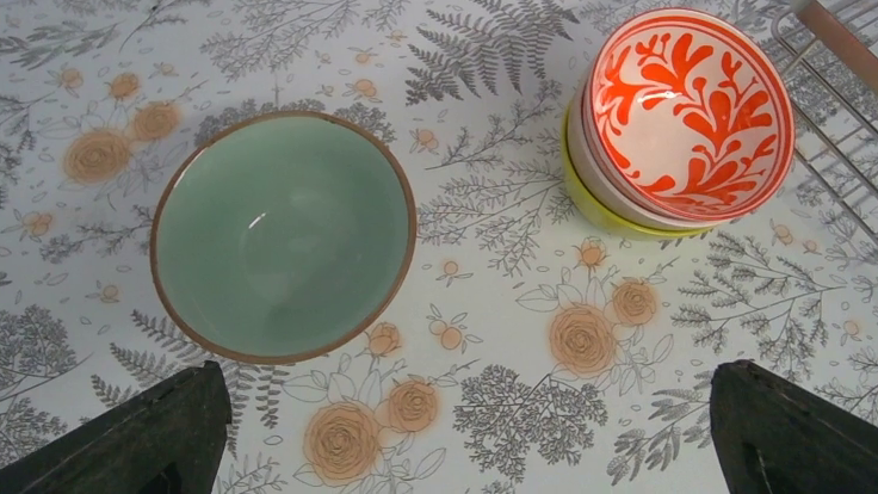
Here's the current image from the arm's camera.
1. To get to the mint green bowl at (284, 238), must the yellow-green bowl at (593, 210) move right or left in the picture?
Left
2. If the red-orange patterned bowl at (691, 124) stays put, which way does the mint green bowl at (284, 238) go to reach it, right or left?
Right
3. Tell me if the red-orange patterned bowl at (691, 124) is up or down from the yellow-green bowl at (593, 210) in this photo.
Up
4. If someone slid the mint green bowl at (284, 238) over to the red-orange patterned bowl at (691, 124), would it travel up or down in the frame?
Up
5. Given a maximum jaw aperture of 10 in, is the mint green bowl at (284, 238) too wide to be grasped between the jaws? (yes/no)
No
